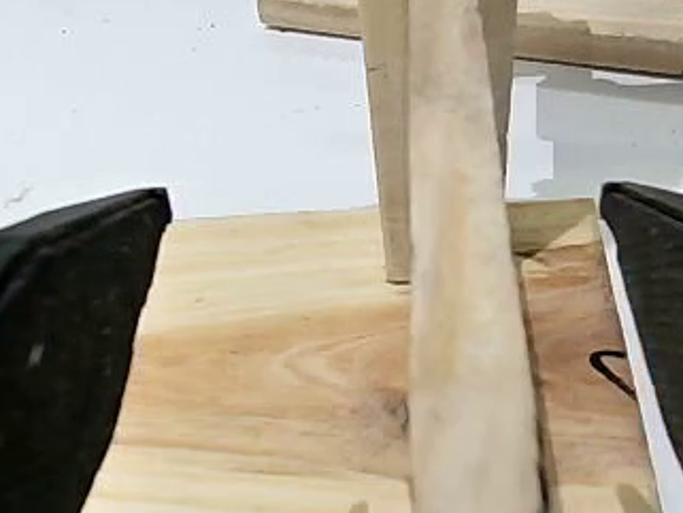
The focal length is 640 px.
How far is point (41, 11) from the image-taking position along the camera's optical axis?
0.436 meters

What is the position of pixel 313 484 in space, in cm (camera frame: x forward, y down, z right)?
(18.2, 6.0, -0.7)

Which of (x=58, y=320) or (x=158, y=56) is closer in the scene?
(x=58, y=320)

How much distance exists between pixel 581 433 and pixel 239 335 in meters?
0.109

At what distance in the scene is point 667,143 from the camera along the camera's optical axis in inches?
9.82

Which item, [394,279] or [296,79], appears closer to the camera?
[394,279]

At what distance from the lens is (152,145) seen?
0.329 metres

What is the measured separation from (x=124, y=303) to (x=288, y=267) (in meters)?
0.140

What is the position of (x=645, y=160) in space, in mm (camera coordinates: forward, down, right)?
(247, -39, 124)

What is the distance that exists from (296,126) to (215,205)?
5.6cm

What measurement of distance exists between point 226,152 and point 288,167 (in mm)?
35

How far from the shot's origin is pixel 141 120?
0.343 m

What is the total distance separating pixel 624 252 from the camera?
89 millimetres

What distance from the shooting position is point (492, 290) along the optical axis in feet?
0.224

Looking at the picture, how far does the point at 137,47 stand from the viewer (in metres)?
0.387

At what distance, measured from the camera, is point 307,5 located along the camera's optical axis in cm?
34.2

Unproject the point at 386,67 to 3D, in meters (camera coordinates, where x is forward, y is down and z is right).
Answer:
(0.155, -0.047, 0.011)

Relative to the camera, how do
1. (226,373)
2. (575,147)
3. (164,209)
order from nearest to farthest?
(164,209) < (226,373) < (575,147)

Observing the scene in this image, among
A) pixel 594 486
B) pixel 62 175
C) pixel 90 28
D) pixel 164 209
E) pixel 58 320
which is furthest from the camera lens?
pixel 90 28

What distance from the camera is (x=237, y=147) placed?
313 mm

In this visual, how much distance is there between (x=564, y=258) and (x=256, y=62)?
21.6cm

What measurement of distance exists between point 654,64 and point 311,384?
0.204 metres
